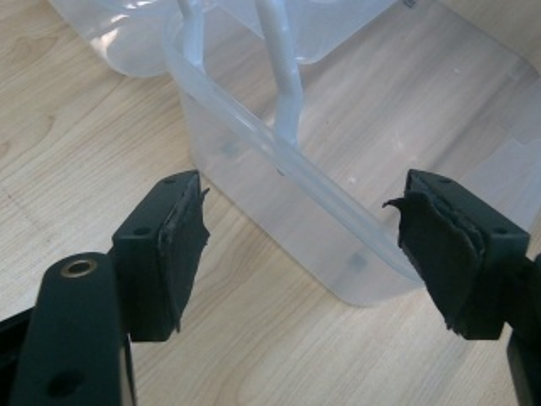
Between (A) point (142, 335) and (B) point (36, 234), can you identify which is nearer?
(A) point (142, 335)

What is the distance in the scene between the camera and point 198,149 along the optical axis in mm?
239

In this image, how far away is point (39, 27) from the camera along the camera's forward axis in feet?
0.965

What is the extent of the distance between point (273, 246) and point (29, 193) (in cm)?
16.1

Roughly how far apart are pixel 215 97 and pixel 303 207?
9.7 cm

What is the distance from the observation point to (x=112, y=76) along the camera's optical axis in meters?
0.283

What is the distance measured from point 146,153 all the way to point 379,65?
0.211 metres

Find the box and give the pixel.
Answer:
(316, 210)

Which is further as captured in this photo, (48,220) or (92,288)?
(48,220)

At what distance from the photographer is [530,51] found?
353mm

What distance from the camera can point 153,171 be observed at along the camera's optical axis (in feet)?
0.835

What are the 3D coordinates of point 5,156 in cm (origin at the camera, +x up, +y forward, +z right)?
(3.1, 24.8, -17.7)

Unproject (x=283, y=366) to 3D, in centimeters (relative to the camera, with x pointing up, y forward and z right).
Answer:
(-9.5, 21.2, 0.7)

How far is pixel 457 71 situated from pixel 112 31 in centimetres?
30.0

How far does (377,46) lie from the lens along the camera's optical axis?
32.9 centimetres

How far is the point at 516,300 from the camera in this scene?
74mm

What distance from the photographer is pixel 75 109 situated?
0.879 ft

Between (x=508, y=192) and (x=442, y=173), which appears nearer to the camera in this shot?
(x=508, y=192)
